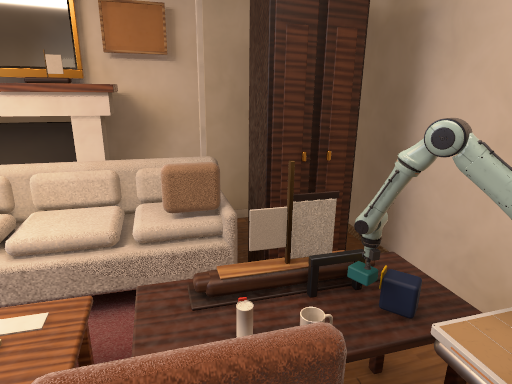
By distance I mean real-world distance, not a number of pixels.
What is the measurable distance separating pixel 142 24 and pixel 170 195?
6.506ft

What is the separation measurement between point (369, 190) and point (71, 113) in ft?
9.41

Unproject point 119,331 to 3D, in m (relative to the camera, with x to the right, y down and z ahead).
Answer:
(-0.884, 0.903, 2.235)

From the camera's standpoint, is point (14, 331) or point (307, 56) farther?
point (307, 56)

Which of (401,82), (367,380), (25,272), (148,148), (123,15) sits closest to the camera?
(367,380)

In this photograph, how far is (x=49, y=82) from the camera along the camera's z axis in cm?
302.5

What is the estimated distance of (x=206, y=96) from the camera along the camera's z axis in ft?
12.12

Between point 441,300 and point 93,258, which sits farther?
point 93,258

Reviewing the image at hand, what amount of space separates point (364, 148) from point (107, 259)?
8.423 ft

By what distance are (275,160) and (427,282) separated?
47.97 inches

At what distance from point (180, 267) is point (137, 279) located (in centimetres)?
29.4

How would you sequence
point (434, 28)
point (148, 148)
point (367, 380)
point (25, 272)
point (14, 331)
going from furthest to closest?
1. point (148, 148)
2. point (434, 28)
3. point (25, 272)
4. point (367, 380)
5. point (14, 331)

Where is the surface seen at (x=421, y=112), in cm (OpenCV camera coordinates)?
(130.3, -62.6, 271.9)

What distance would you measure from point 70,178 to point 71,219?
0.38m

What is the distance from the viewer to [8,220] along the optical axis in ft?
8.21

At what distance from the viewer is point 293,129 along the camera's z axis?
2.34 metres

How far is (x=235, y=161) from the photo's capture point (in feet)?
13.08

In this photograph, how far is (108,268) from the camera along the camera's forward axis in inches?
89.59

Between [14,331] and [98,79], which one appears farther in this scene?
[98,79]

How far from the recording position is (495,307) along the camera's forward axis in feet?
7.29

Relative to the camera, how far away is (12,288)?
2.14 m

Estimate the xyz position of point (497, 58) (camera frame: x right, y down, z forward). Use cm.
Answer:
(146.5, -81.0, 209.4)

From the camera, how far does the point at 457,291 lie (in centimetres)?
250.3
